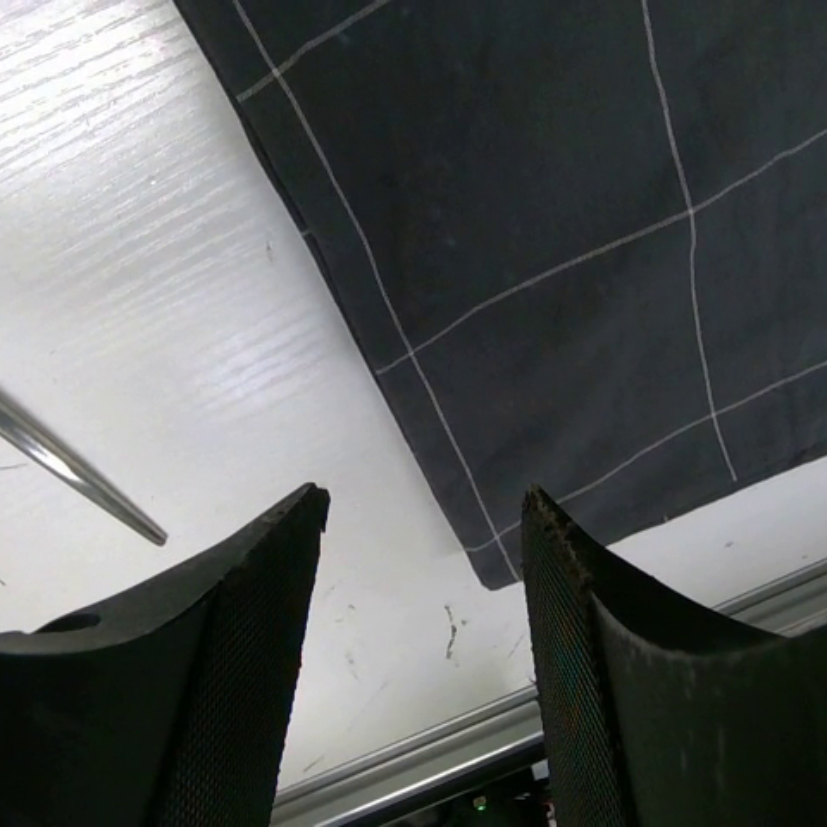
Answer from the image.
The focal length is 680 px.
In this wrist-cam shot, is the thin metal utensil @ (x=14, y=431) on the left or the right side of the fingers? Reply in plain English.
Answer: To bring the tool in line with the thin metal utensil @ (x=14, y=431), nudge it left.
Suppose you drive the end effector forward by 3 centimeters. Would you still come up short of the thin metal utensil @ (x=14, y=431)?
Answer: yes
